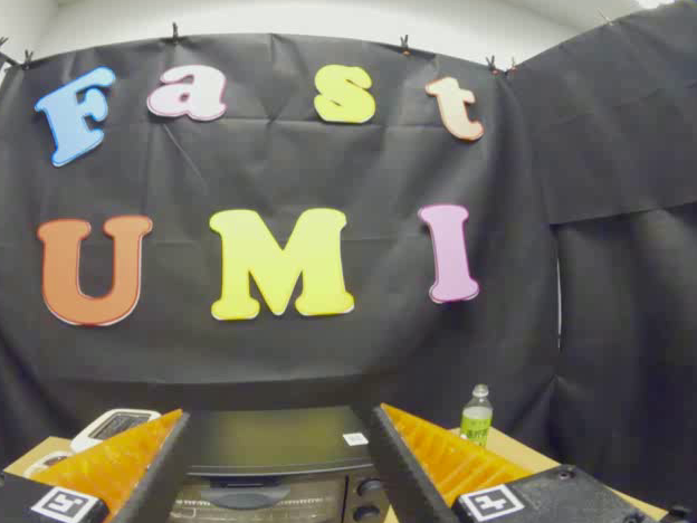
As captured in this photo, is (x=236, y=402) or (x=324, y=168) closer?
(x=236, y=402)

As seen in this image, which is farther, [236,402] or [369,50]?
[369,50]

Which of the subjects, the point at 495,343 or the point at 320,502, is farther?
the point at 495,343

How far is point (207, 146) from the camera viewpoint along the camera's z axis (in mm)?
949

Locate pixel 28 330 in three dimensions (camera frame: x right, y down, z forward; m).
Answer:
(-0.793, 0.191, 0.642)

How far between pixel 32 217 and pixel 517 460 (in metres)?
1.392

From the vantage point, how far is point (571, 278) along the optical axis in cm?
106.6

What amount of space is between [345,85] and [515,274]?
91.8cm

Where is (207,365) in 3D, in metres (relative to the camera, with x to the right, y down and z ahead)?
(-0.323, 0.280, 0.773)

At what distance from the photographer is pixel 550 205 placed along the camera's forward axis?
1175 millimetres

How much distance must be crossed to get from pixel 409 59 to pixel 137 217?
4.132 feet

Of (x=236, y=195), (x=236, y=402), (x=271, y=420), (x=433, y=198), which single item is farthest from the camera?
(x=433, y=198)

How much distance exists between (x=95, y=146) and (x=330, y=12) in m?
1.205

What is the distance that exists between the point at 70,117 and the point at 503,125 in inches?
60.78

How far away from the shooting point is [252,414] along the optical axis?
1.828 feet

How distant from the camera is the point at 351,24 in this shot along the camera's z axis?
1286 mm

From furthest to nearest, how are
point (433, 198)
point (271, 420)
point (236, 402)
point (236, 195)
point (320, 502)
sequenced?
point (433, 198), point (236, 195), point (236, 402), point (271, 420), point (320, 502)

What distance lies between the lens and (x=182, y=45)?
40.45 inches

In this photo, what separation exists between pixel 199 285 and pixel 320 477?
2.038 feet

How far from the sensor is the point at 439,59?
134.2 cm

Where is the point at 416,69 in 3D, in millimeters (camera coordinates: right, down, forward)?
(313, -890, 1287)

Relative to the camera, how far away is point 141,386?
2.329 ft

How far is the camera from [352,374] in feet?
2.849
